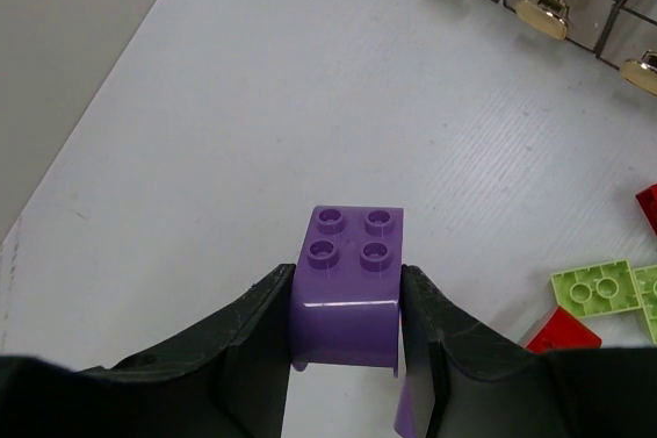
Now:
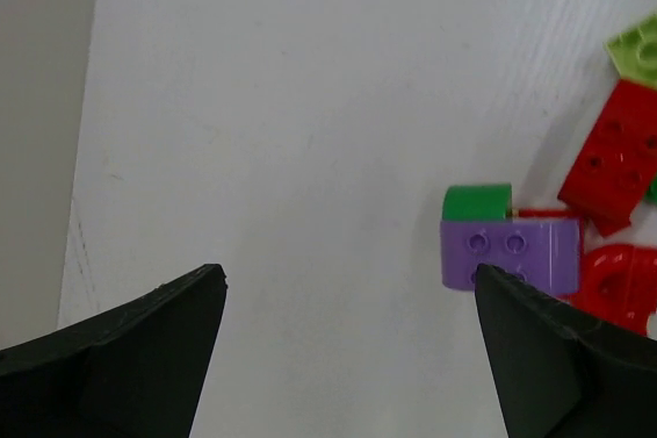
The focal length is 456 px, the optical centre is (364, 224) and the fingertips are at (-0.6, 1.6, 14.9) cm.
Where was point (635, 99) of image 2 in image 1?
[565, 325]
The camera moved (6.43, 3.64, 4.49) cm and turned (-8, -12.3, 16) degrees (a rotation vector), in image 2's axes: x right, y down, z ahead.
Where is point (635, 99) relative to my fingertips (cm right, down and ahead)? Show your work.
Match in image 1: (565, 325)
Lens distortion: small
Without the rotation = (565, 325) rotated by (8, 12.3, -16) degrees = (706, 189)
Shift in y = 189 - 99 = 90 px
Pixels from centre = 189 - 224 = -35 px
Depth = (focal length * move down - pixels from centre * move ahead) / shift = (456 * 3.64 - (-35) * 4.49) / 90 = (1659.84 - (-157.15)) / 90 = 1816.99 / 90 = 20.2 cm
Right of the camera ~ 12.2 cm
Down from the camera ~ -5.6 cm
Offset = (right, down, depth) - fingertips = (12.2, -5.6, 20.2) - (-0.6, 1.6, 14.9) = (12.8, -7.2, 5.3) cm
Between the fingers? no
